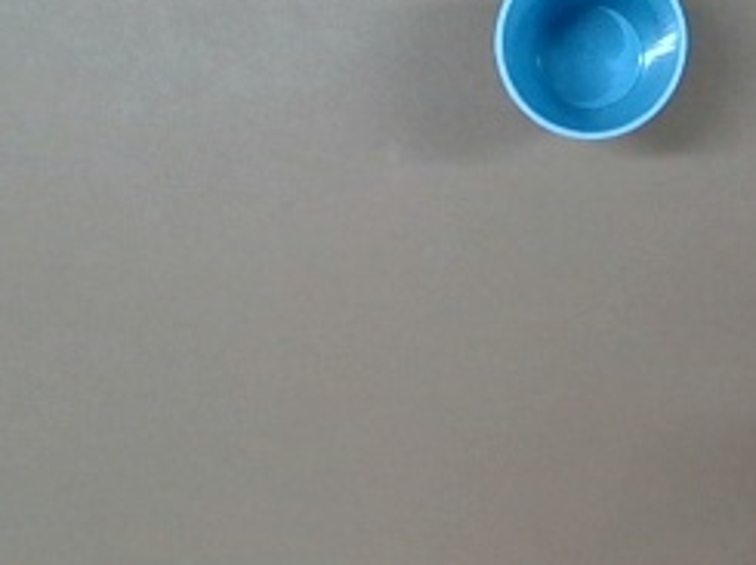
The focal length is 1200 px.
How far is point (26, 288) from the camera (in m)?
0.650
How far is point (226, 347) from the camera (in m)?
0.651
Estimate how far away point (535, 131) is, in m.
0.626
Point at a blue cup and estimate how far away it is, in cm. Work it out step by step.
Position in the image: (590, 23)
Edge pixels: (495, 41), (686, 41)
Size in pixels = 686 - 495 = 191 px
Physical size ≈ 8.9 cm
Depth = focal length · physical size / size in pixels = 1200 · 8.9 / 191 = 55.9 cm
